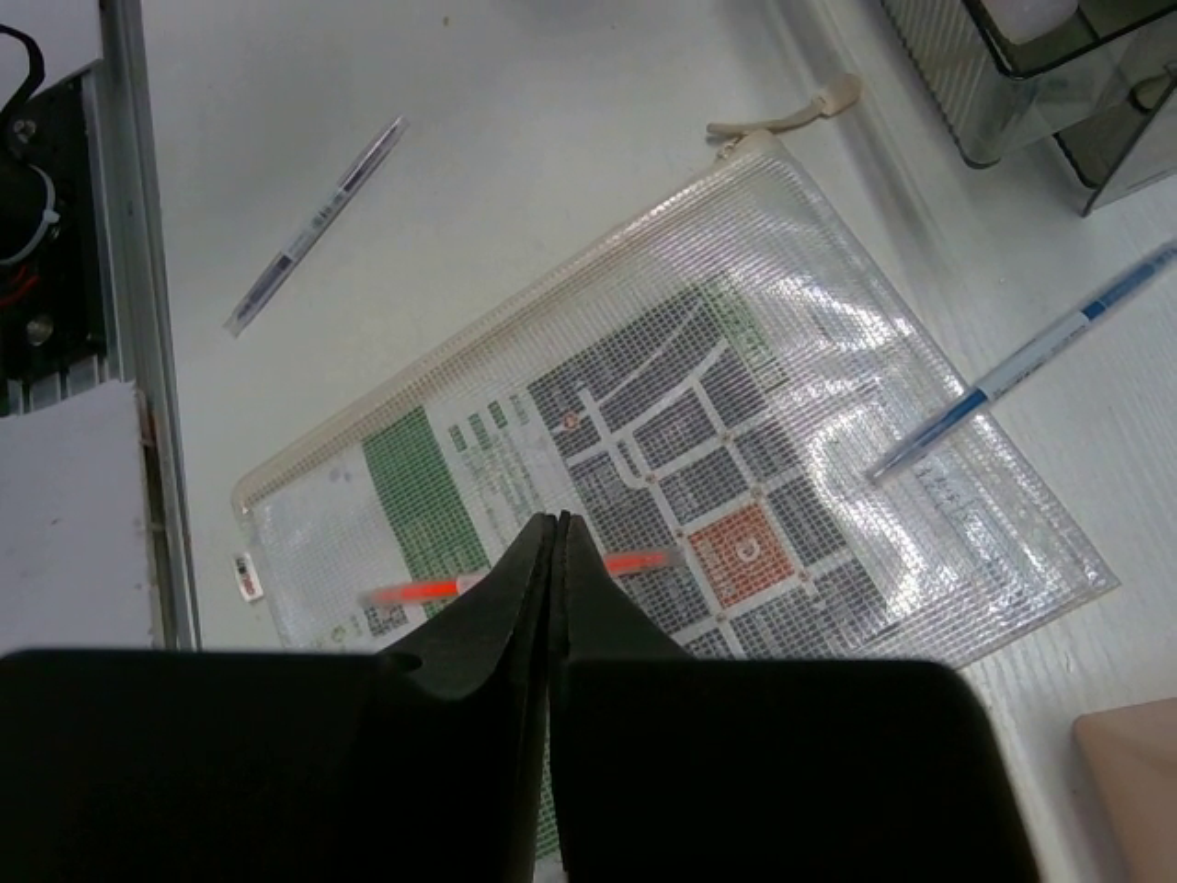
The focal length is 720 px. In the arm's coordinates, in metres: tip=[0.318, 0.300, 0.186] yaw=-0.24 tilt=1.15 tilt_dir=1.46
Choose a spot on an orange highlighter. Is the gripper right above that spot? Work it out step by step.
Orange highlighter: pixel (648, 560)
Where the gripper would land: (676, 584)
Error right in the picture: about -0.011 m
Error up in the picture: about 0.010 m
Picture right, in the arm's axes = (cos(yaw), sin(yaw)) = (cos(-0.24), sin(-0.24)) = (0.971, -0.238)
Picture up, in the arm's axes = (-sin(yaw), cos(yaw)) = (0.238, 0.971)
Move = error right * picture right + error up * picture up = -0.011 * (0.971, -0.238) + 0.010 * (0.238, 0.971) = (-0.008, 0.012) m
Goal = tip + move = (0.318, 0.300) + (-0.008, 0.012) = (0.310, 0.312) m
Distance to move = sqrt((-0.008)^2 + 0.012^2) = 0.014 m
Lined up (within 0.02 m)? 0.014 < 0.02, so yes
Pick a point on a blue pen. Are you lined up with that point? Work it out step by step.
Blue pen: pixel (1056, 339)
Where the gripper would land: (676, 584)
Error right in the picture: about 0.152 m
Error up in the picture: about 0.091 m
Picture right, in the arm's axes = (cos(yaw), sin(yaw)) = (cos(-0.24), sin(-0.24)) = (0.971, -0.238)
Picture up, in the arm's axes = (-sin(yaw), cos(yaw)) = (0.238, 0.971)
Move = error right * picture right + error up * picture up = 0.152 * (0.971, -0.238) + 0.091 * (0.238, 0.971) = (0.169, 0.052) m
Goal = tip + move = (0.318, 0.300) + (0.169, 0.052) = (0.487, 0.352) m
Distance to move = sqrt(0.169^2 + 0.052^2) = 0.177 m
Lined up (within 0.02 m)? 0.177 >= 0.02, so no
